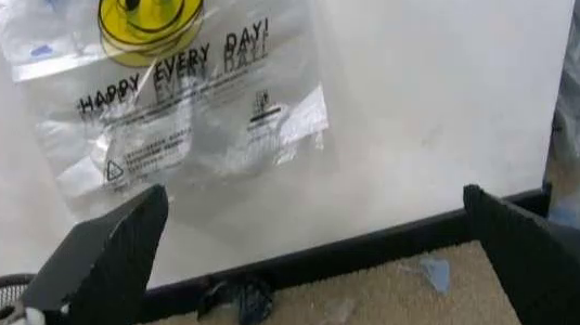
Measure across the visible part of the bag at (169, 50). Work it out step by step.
Actual size ~ 32.3 cm
Edge pixels: (13, 75), (310, 28)
Apparent size = sqrt((310 - 13)**2 + (75 - 28)**2) = 301 px
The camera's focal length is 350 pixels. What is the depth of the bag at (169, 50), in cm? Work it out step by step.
Distance from the camera = focal length * actual size / apparent size = 350 * 32.3 / 301 = 37.6 cm
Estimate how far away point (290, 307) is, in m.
0.557
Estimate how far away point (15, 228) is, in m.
0.515
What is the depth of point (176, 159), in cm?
40.7
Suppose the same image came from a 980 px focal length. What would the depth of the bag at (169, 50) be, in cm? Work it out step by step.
Distance from the camera = focal length * actual size / apparent size = 980 * 32.3 / 301 = 105.2 cm
